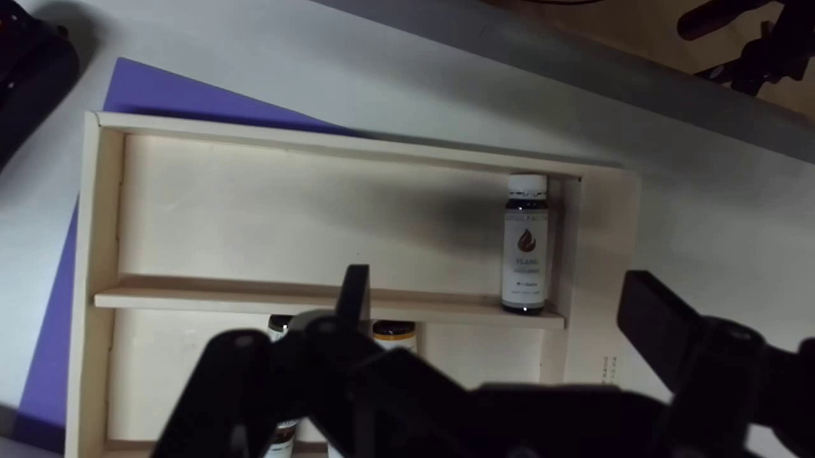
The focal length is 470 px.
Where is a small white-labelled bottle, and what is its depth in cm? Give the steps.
Location: (526, 255)
Edges: (523, 314), (529, 174)
Size in the image = √((529 - 523)² + (314 - 174)²) = 140 px
Real size ≈ 8.1 cm
Distance = focal length × real size / size in the image = 470 × 8.1 / 140 = 27.2 cm
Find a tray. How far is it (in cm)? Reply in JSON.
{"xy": [83, 266], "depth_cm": 21.9}
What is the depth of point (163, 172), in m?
0.242
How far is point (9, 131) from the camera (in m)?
0.215
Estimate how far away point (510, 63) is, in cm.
27.5
